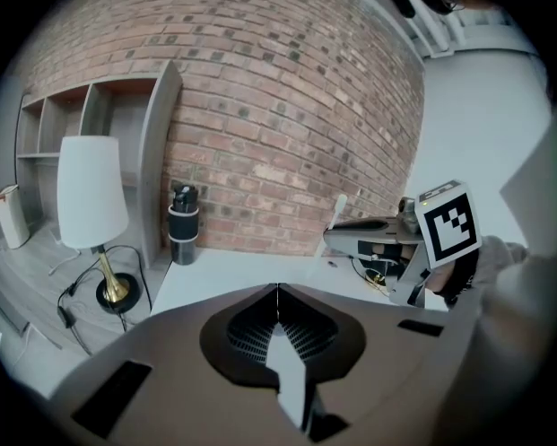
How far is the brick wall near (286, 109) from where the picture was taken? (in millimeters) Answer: approximately 376 mm
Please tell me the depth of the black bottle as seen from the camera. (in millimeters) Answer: approximately 328 mm
